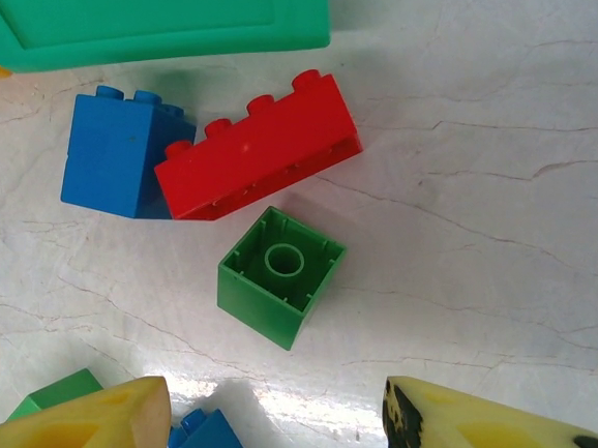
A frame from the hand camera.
Q: Distance the end effector must still advance to draw level with the blue brick seen at (121,137)? Answer in mm.
A: 69 millimeters
Q: How much more must the gripper move forward for its fingers to be level with the green lego seen at (279,268)? Answer in mm.
A: 55 millimeters
Q: Looking down from my wrist, is the blue brick seen at (121,137) off to my left?
A: Yes
Q: In the image, to point at the blue brick seen at (121,137), up or down for the end effector?
A: Up
